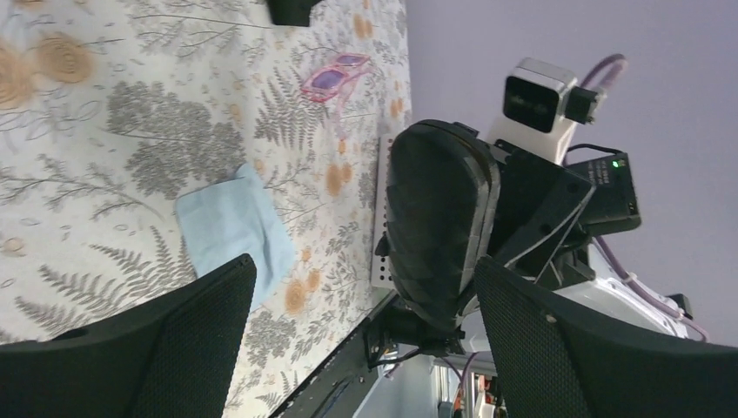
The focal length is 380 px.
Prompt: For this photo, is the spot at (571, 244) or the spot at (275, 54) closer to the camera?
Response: I'd say the spot at (571, 244).

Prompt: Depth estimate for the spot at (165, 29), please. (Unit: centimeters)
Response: About 29 centimetres.

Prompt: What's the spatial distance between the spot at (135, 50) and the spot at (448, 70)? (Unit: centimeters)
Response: It's about 70 centimetres.

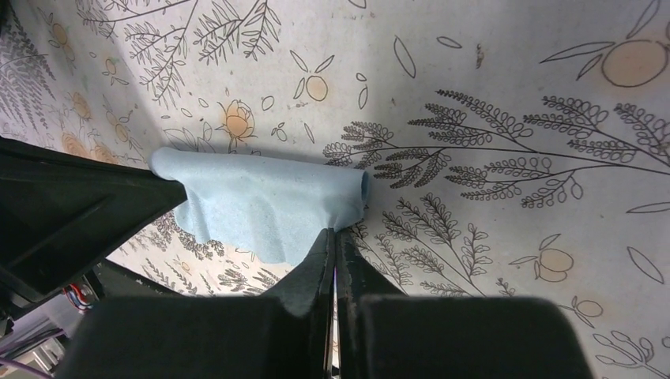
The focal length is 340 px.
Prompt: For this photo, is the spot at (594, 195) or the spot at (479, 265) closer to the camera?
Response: I'd say the spot at (594, 195).

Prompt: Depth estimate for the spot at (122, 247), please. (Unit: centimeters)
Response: About 30 centimetres.

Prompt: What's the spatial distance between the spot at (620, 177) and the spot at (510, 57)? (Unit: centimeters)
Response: It's about 4 centimetres.

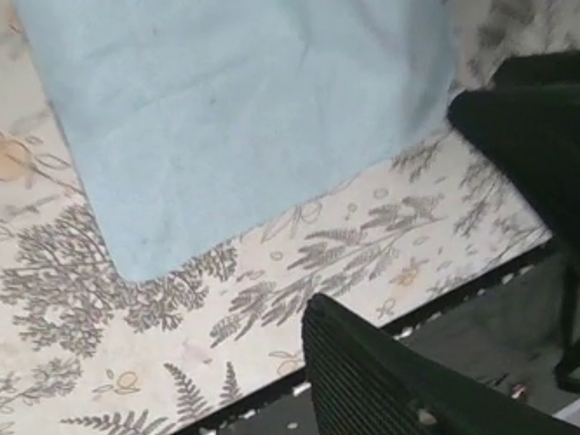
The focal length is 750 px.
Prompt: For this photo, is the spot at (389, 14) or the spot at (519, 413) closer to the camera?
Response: I'd say the spot at (519, 413).

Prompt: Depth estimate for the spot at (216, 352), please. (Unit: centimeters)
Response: About 29 centimetres.

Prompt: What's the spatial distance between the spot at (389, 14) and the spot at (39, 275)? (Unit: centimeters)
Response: It's about 14 centimetres.

